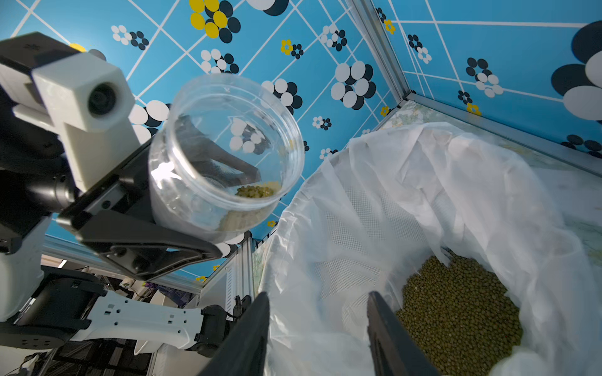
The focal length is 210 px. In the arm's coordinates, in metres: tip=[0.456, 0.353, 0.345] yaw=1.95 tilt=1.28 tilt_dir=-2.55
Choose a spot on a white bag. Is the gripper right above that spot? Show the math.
White bag: pixel (423, 195)
Spot straight below the gripper: (448, 363)
Offset right in the picture: about 0.054 m (as if seen from straight overhead; perspective puts the point's pixel left of the landing spot)
Offset up in the picture: about 0.128 m
Picture right, in the arm's axes = (cos(yaw), sin(yaw)) = (cos(1.95), sin(1.95)) = (-0.370, 0.929)
Picture up, in the arm's axes = (-sin(yaw), cos(yaw)) = (-0.929, -0.370)
Move = offset right * picture right + offset up * picture up = 0.054 * (-0.370, 0.929) + 0.128 * (-0.929, -0.370) = (-0.139, 0.003) m
New position = tip + move = (0.456, 0.353) + (-0.139, 0.003) = (0.317, 0.356) m
Length of the move = sqrt((-0.139)^2 + 0.003^2) = 0.139 m
Lined up (within 0.02 m)? 0.139 >= 0.02, so no
